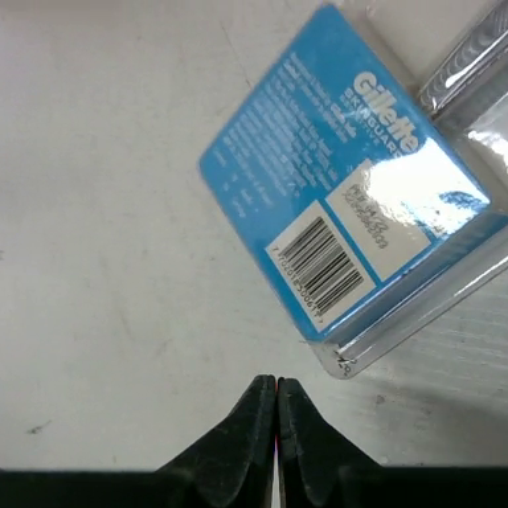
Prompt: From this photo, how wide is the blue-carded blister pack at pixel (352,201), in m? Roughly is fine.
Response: Around 0.07 m, I'd say.

